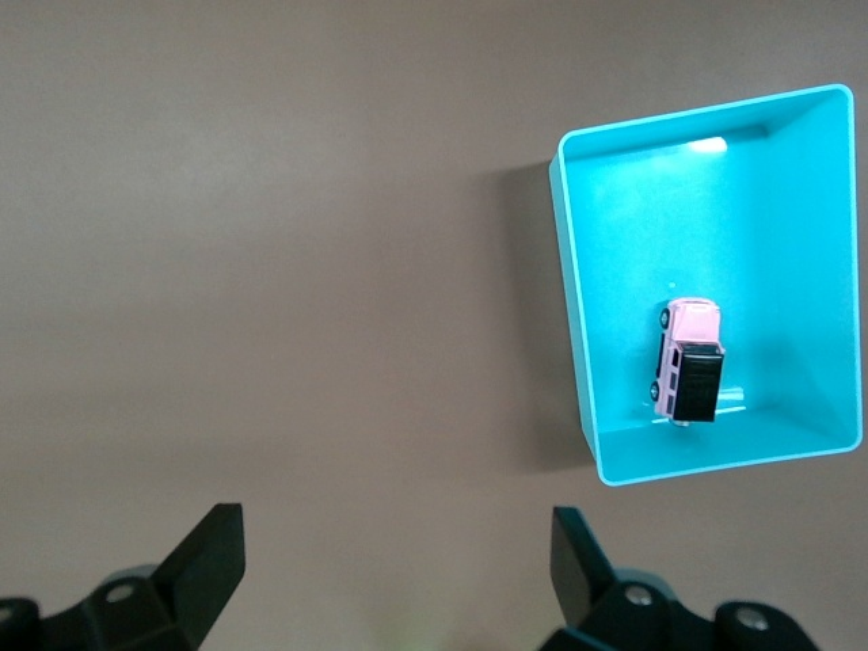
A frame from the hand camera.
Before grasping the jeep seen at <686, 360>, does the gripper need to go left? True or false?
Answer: False.
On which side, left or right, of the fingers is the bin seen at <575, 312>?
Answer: Right.
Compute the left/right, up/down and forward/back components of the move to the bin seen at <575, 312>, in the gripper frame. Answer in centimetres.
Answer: Right: 14.4 centimetres, then up: 3.5 centimetres, then forward: 33.6 centimetres.
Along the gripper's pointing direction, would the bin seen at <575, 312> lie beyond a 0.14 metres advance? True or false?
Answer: True.
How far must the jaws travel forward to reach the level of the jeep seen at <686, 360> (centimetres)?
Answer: About 35.0 centimetres.
